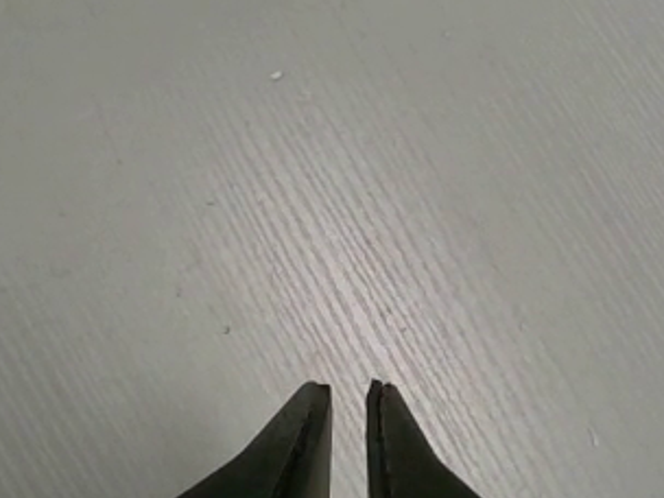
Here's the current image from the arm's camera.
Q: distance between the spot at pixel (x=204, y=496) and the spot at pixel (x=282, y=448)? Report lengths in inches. Somewhere around 0.7 in.
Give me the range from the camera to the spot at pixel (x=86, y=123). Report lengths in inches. Around 11.5 in.
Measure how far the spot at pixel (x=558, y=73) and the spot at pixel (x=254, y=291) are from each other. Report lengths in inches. Best guess: 5.4 in.
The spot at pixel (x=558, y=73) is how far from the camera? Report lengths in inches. 12.3 in, roughly.
